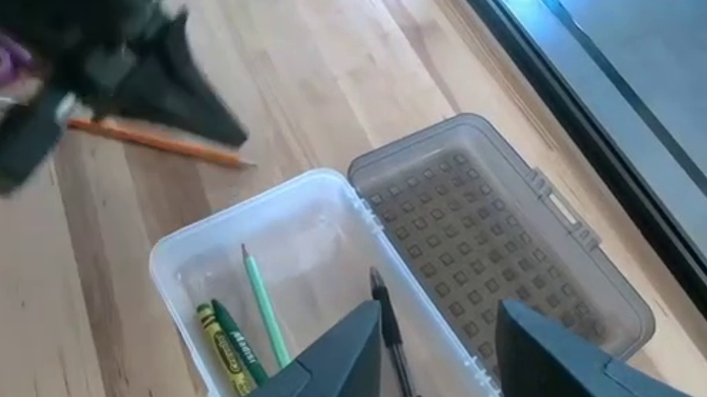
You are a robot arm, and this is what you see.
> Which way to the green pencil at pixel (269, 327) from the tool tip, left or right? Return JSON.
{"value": "left"}
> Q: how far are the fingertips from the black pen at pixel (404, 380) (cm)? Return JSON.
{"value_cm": 19.0}
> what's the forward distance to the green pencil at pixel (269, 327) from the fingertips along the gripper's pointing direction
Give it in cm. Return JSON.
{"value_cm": 15.5}
